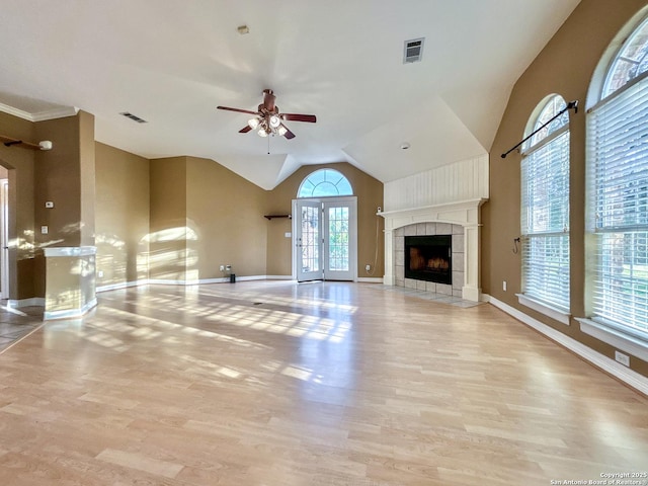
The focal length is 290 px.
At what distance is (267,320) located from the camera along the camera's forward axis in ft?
12.9

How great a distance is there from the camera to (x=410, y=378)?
2.22 m

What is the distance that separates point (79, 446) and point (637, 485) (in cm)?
266

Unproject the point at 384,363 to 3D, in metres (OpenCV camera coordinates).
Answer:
(0.52, 1.05, 2.48)

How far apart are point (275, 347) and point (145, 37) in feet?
11.0

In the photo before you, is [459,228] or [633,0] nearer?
[633,0]

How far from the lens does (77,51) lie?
3035 mm

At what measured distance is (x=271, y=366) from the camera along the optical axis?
8.05 ft

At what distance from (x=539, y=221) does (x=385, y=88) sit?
258 cm

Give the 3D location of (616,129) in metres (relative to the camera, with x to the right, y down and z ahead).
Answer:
(2.31, -0.90, 2.25)

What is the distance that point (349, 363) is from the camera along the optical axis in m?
2.49

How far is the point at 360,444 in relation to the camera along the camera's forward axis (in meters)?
1.49

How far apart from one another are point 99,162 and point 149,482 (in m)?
6.74

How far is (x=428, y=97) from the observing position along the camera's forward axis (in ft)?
13.6

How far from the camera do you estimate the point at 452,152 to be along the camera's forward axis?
523 cm

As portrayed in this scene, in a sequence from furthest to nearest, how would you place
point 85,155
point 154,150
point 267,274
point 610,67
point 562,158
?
point 267,274, point 154,150, point 85,155, point 562,158, point 610,67

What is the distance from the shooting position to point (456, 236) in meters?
5.50

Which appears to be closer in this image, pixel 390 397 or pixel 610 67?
pixel 390 397

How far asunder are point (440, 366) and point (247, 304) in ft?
11.2

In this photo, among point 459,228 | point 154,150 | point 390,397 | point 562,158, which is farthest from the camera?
point 154,150

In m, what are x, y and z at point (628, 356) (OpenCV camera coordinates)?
(2.22, 0.83, 2.08)

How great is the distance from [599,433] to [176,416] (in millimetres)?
2421

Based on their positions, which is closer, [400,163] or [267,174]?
[400,163]
